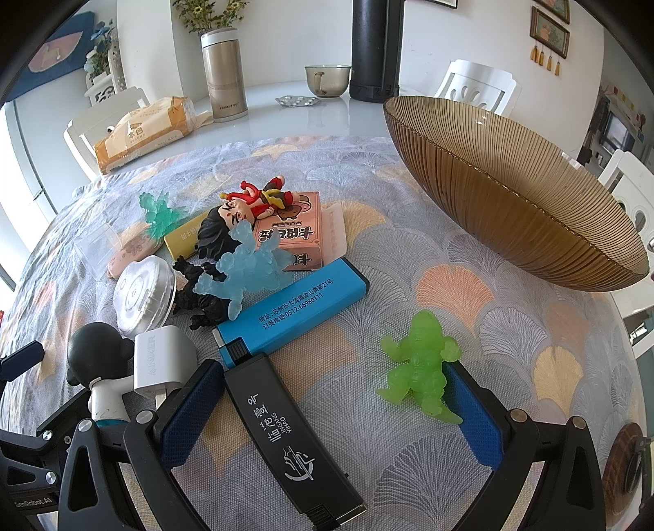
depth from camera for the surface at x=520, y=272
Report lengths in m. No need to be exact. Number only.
0.15

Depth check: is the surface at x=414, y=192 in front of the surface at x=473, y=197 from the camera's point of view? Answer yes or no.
no

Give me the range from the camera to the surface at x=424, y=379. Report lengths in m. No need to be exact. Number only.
0.09

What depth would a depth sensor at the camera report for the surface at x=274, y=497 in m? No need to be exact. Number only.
0.08

